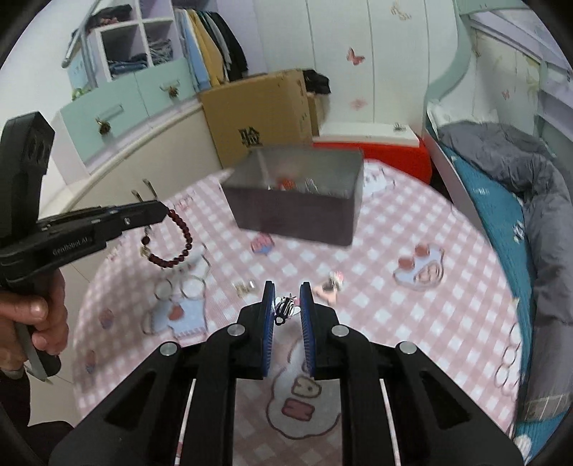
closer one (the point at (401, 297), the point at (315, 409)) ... the point at (315, 409)
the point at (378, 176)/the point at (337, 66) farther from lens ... the point at (337, 66)
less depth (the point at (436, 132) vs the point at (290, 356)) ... the point at (290, 356)
